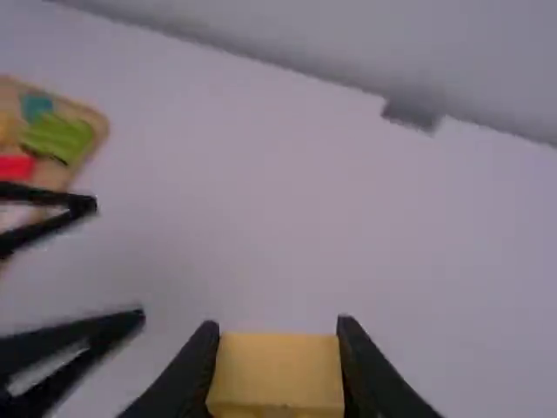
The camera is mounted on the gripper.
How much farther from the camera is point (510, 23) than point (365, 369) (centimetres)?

23.2 centimeters.

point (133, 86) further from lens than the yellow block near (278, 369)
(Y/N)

Y.

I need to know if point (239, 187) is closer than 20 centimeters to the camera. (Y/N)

N.

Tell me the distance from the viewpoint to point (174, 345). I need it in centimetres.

33.2 centimeters.

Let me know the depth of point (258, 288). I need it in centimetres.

34.2 centimeters.

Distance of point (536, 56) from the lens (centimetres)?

30.7 centimeters.

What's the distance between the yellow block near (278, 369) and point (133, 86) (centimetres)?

53.0 centimeters.

